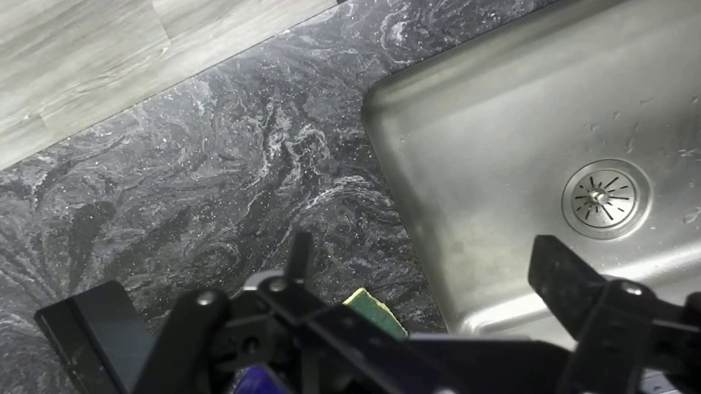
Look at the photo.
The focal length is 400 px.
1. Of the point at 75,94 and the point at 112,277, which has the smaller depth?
The point at 112,277.
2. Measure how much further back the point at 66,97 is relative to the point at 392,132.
0.795 m.
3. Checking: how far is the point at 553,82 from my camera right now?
0.526 m.
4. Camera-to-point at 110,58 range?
1.309 m.
